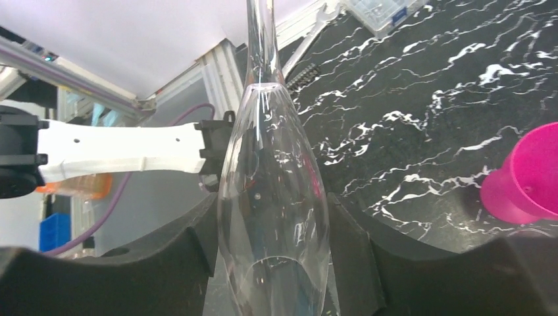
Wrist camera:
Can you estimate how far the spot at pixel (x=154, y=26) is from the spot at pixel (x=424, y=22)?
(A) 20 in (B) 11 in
A

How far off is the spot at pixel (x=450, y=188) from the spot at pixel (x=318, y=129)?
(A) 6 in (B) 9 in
B

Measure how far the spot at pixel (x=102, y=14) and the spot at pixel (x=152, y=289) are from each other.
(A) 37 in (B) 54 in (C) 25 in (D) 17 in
C

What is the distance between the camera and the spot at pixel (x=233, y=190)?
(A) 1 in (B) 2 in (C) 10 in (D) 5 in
D

